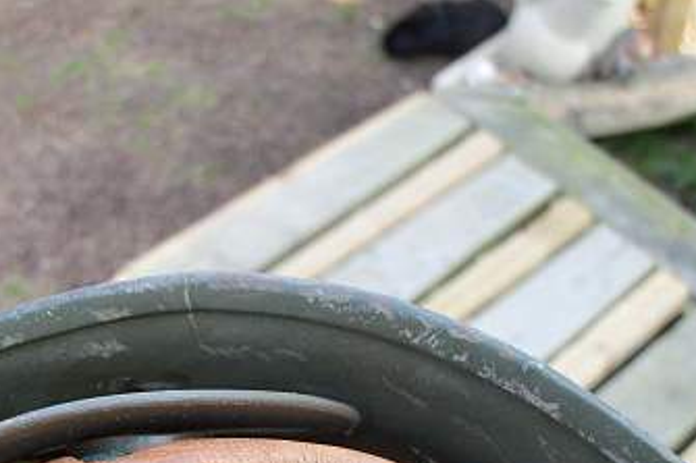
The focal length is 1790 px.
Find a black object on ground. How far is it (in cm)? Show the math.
Position in the image: (443, 30)
Endpoints: (383, 44), (503, 13)
Span in the image = sqrt((503 - 383)^2 + (44 - 13)^2) = 124 px
Physical span ≈ 20.0 cm
Depth = focal length * physical span / span in the image = 1790 * 20.0 / 124 = 288.7 cm
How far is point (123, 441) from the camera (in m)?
1.479
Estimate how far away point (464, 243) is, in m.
2.402
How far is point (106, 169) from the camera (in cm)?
267.6
